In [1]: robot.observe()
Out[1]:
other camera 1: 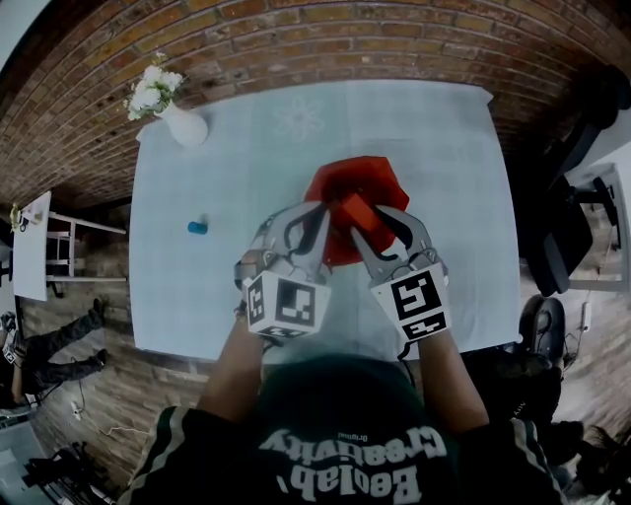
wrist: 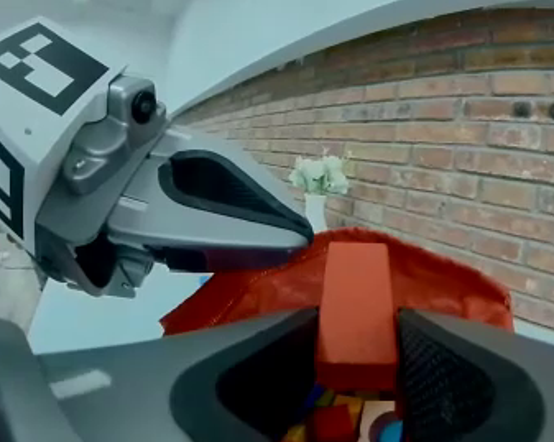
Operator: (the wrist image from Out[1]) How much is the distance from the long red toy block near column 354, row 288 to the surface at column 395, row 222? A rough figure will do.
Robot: 57 cm
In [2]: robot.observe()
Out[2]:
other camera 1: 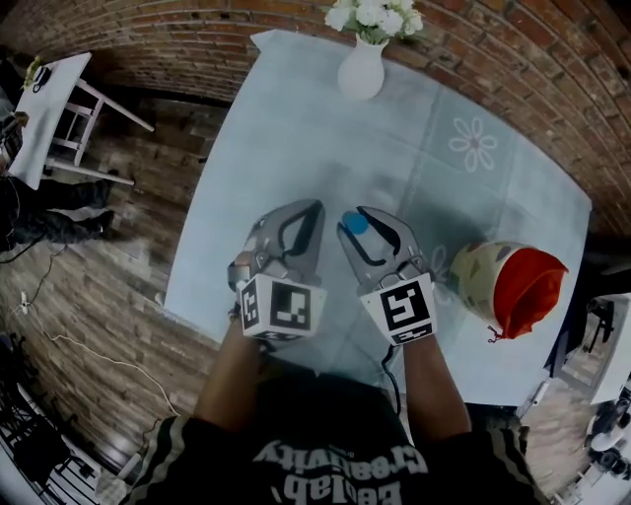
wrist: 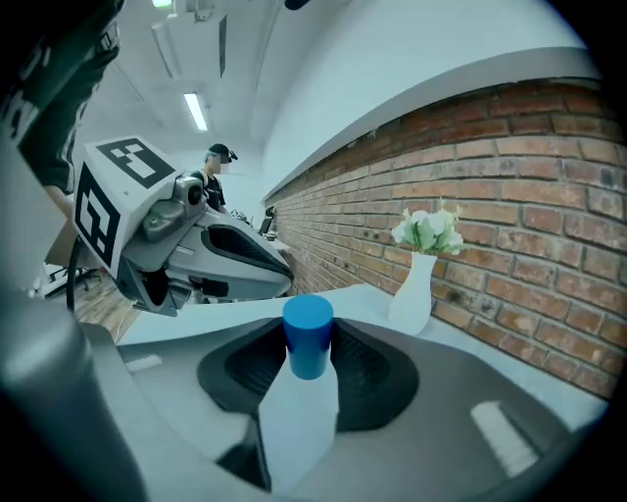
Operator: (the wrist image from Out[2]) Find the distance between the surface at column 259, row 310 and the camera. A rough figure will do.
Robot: 38 cm
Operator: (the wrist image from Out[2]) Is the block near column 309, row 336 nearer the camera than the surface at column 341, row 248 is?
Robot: yes
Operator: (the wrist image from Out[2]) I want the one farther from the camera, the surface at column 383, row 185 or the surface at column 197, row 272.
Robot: the surface at column 383, row 185
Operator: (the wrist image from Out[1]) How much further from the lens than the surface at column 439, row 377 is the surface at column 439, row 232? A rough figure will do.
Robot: 43 cm
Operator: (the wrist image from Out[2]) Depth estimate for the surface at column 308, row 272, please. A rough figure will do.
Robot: 123 cm
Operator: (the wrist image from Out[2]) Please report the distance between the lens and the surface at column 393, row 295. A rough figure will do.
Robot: 51 cm
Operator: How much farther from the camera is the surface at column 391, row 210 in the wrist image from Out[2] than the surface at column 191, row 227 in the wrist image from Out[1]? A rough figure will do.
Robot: 40 cm
